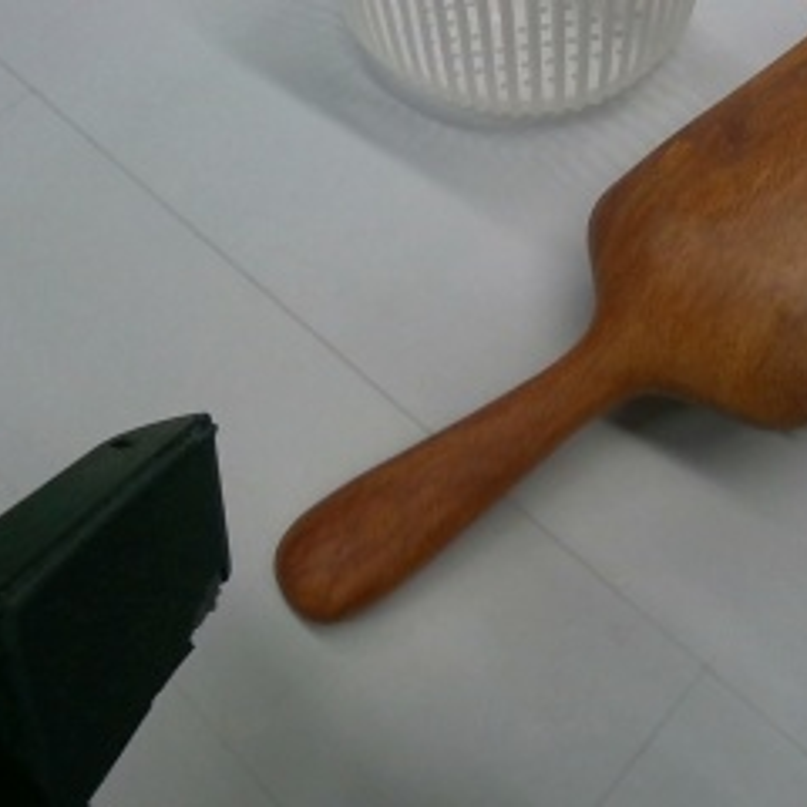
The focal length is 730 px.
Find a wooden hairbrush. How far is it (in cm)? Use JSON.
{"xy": [741, 317], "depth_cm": 16.7}
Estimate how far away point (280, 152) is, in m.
0.248
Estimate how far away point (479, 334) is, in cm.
21.6
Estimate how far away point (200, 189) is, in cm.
24.6
